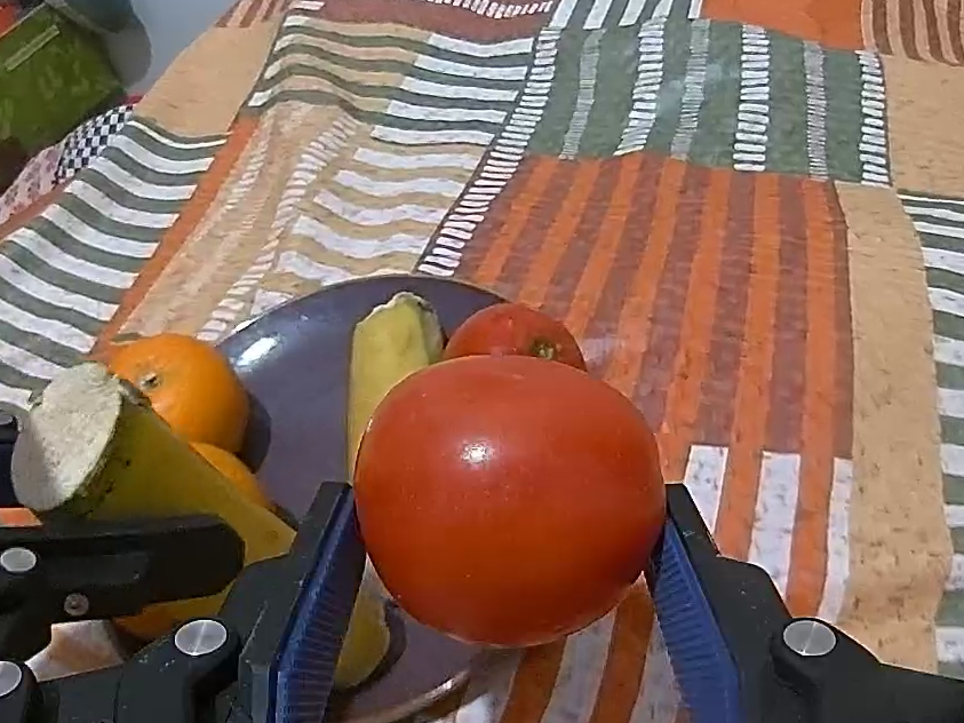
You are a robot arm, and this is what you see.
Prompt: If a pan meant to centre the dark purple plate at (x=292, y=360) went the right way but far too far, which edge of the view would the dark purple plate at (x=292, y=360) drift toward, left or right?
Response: right

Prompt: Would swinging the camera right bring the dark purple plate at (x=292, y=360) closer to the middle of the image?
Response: no

